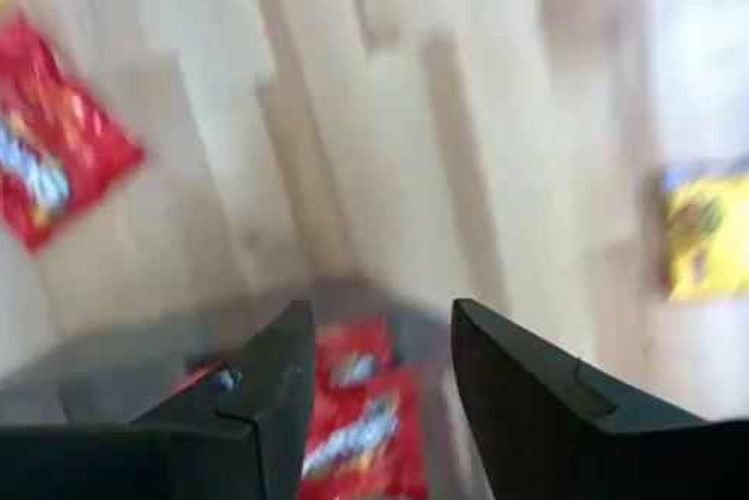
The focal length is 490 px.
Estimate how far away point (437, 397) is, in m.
0.27
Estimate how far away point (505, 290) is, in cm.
26.2
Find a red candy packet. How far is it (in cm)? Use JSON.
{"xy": [362, 449], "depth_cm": 24.2}
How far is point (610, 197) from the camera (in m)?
0.26
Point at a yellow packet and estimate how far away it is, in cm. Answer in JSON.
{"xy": [733, 206], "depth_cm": 25.4}
